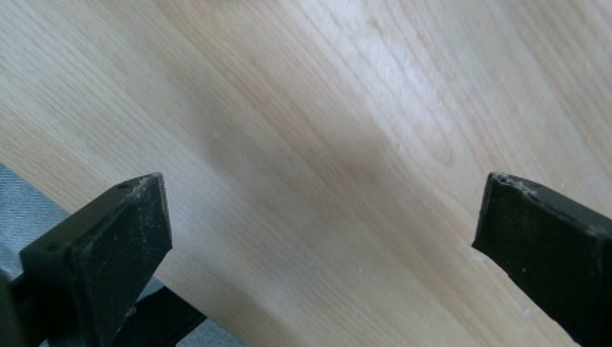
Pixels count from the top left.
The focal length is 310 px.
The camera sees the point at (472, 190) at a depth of 0.133 m.
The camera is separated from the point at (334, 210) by 0.131 m.
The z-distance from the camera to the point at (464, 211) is 0.136 m.
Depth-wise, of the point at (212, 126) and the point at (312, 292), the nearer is the point at (212, 126).
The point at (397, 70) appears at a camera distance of 0.116 m.
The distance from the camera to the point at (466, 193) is 0.133 m.
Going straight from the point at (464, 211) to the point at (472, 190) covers 0.010 m.
